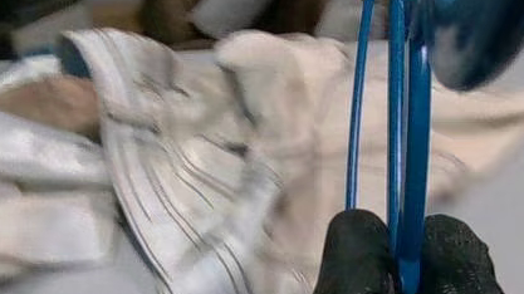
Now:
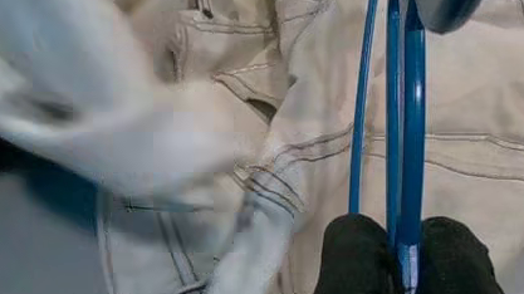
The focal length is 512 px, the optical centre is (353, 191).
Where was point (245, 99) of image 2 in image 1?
[224, 147]
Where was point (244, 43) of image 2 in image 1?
[215, 112]
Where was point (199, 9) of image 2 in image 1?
[179, 91]
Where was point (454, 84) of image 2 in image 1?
[372, 122]
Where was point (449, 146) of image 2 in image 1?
[372, 156]
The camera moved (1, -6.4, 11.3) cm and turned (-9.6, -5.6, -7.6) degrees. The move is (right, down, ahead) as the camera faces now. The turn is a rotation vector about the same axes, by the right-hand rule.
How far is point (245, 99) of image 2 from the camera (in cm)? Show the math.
Match in image 1: (224, 147)
Lens distortion: small
Corrected for the turn = (224, 147) rotated by (9.6, 5.6, 7.6) degrees = (286, 47)
Disparity in y = 47 − 99 = -52 px
Pixels from centre = 47 − 191 = -144 px
Depth = (focal length × move down − pixels from centre × move ahead) / disparity = (512 × (-6.4) − (-144) × 11.3) / (-52) = (-3276.8 − (-1627.2)) / (-52) = -1649.6 / (-52) = 31.7 cm
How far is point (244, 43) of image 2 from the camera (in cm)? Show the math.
Match in image 1: (215, 112)
Lens distortion: small
Corrected for the turn = (215, 112) rotated by (9.6, 5.6, 7.6) degrees = (280, 9)
Disparity in x = 280 − 244 = 36 px
Pixels from centre = 280 − 353 = -73 px
Depth = (focal length × move right − pixels from centre × move ahead) / disparity = (512 × 1 − (-73) × 11.3) / 36 = (512 − (-824.9)) / 36 = 1336.9 / 36 = 37.1 cm
